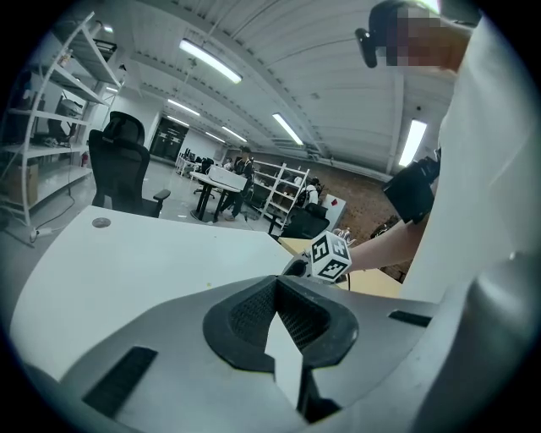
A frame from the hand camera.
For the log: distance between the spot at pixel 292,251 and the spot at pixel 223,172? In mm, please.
1952
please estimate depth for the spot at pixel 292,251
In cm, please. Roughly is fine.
70
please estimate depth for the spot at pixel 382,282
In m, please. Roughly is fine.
0.72
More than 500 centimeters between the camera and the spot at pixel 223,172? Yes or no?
No
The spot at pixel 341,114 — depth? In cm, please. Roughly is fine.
189
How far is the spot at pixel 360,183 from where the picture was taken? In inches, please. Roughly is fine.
125
